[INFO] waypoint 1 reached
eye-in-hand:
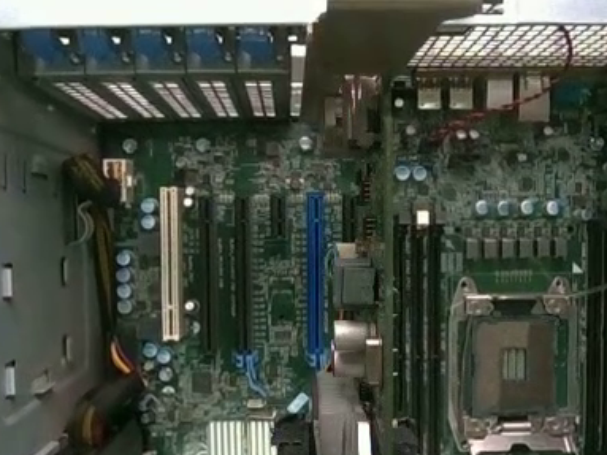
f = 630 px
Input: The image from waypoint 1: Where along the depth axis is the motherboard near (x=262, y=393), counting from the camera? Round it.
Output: 14 in
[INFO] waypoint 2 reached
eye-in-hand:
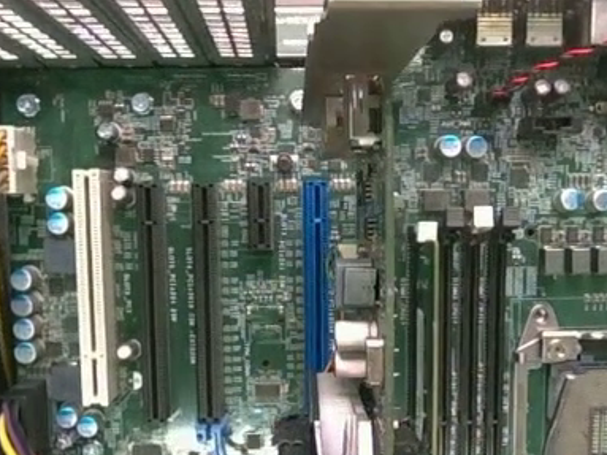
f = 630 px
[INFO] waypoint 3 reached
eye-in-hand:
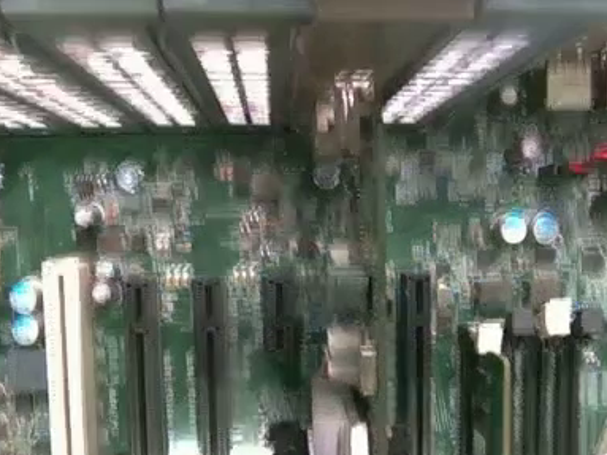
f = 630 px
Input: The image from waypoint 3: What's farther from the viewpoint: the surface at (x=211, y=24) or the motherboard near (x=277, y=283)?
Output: the motherboard near (x=277, y=283)
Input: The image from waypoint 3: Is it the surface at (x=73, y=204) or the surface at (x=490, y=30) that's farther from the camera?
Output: the surface at (x=73, y=204)
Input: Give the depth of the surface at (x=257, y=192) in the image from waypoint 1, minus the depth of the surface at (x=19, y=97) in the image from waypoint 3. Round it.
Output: 9 in
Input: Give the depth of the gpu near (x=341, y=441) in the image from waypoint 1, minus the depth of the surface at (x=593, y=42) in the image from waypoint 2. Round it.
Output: -3 in
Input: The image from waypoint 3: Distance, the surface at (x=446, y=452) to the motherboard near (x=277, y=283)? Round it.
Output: 3 in
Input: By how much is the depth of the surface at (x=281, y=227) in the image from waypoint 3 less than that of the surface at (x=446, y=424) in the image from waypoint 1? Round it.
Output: 7 in
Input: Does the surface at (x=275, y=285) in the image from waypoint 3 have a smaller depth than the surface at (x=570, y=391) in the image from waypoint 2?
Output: yes
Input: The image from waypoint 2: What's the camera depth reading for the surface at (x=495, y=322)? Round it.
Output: 9 in
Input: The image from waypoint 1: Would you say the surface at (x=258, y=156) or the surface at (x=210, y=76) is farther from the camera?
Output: the surface at (x=258, y=156)
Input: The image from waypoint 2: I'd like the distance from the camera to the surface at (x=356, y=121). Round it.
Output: 5 in
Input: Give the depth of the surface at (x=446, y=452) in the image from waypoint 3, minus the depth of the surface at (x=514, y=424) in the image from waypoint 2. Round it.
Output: -2 in
